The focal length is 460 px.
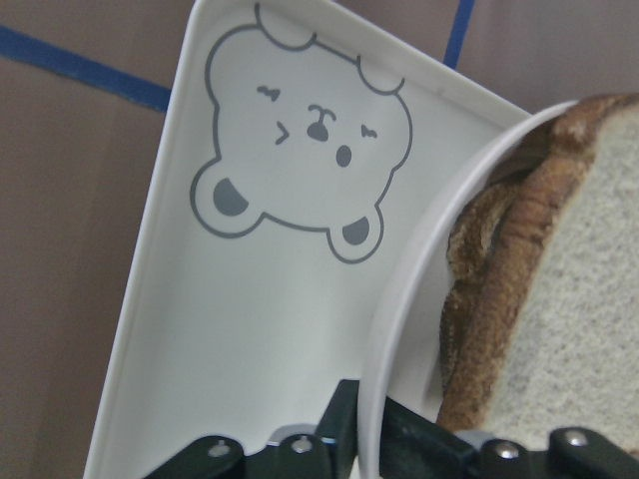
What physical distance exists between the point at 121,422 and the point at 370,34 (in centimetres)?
19.1

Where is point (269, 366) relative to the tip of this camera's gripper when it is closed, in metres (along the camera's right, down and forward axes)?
(-0.036, -0.001, 0.046)

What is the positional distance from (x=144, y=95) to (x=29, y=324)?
9.3 cm

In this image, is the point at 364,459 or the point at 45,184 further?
the point at 45,184

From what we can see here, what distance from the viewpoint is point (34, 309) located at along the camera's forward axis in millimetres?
165

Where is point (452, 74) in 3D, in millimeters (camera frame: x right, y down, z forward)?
(62, -80, 224)

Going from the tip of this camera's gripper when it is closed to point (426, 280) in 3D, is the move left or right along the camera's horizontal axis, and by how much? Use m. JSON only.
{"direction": "right", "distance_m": 0.022}

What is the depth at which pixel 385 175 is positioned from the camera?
0.224m

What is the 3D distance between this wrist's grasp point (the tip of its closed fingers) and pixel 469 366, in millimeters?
41

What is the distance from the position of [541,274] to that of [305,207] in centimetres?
10.2

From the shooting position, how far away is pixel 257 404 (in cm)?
20.6

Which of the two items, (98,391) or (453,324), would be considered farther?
(98,391)

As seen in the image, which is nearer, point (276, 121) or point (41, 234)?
point (41, 234)

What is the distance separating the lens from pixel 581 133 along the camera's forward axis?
13.7 cm

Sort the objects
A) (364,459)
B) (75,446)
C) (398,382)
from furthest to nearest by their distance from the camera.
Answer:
(75,446)
(398,382)
(364,459)

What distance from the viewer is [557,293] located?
144 mm

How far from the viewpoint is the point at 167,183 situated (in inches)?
6.96

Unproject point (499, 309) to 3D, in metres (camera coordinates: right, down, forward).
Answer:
(0.055, 0.022, 0.143)

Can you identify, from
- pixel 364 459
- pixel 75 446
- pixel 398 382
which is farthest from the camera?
pixel 75 446

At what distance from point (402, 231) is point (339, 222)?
38 mm

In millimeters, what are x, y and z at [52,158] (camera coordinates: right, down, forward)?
(-96, -28, 162)

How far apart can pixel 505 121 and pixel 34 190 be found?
0.226 meters

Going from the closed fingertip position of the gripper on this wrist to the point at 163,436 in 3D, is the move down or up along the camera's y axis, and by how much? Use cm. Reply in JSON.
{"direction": "down", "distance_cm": 2.3}

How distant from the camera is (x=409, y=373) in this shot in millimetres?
158

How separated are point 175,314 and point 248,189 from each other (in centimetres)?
5.9

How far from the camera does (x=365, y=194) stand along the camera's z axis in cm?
22.0

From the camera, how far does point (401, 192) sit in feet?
0.753
